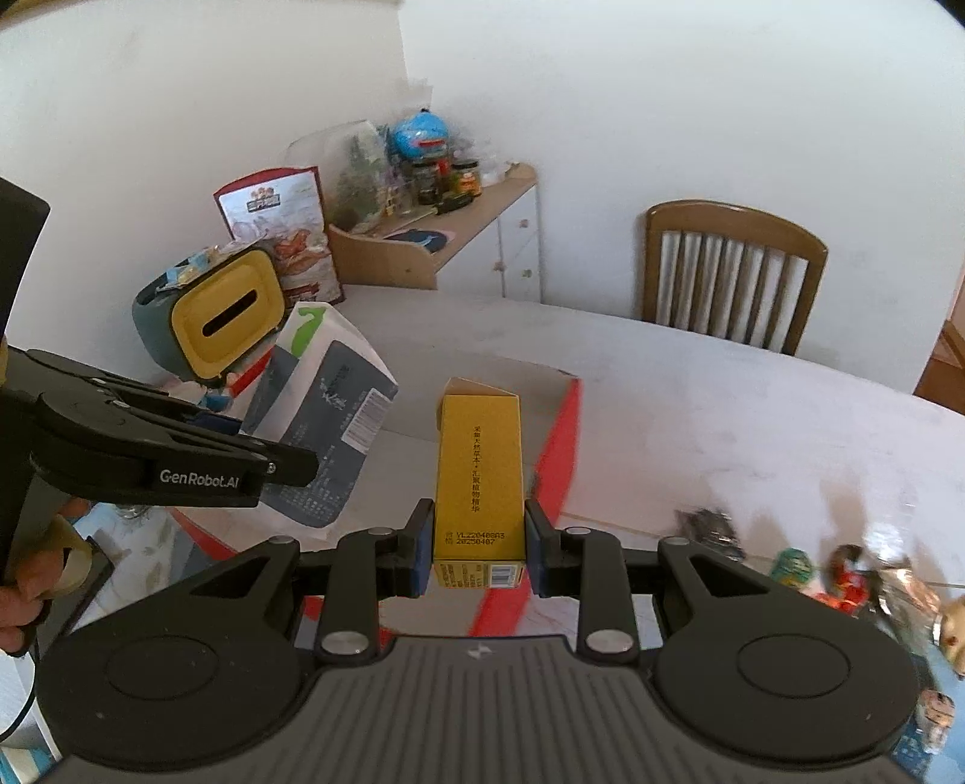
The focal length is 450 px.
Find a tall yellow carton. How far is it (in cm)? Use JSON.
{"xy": [480, 471], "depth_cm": 13.9}
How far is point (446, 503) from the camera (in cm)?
13.2
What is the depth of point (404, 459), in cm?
40.2
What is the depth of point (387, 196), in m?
0.841
